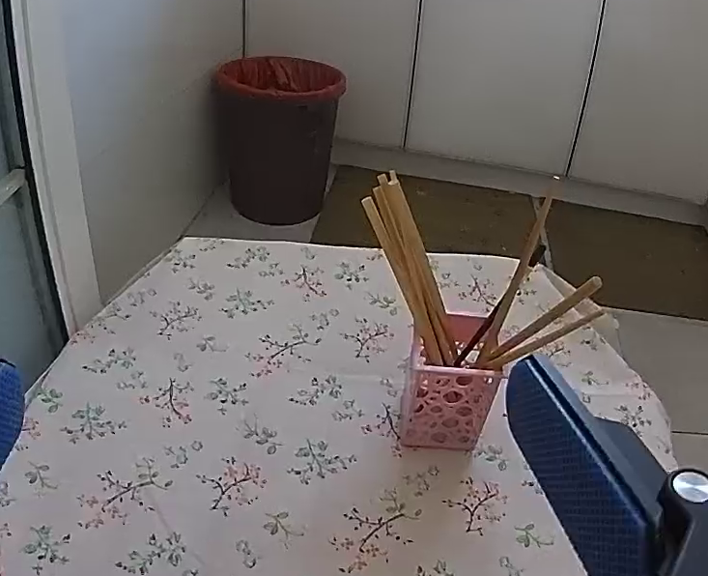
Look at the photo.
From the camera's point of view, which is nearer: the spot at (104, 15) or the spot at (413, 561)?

spot at (413, 561)

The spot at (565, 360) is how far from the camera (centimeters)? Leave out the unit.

62.6

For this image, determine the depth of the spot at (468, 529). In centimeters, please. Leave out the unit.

45.6

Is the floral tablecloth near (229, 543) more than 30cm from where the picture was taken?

yes

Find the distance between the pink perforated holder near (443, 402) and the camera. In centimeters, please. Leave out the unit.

48.3

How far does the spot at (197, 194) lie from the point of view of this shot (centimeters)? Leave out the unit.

121.6

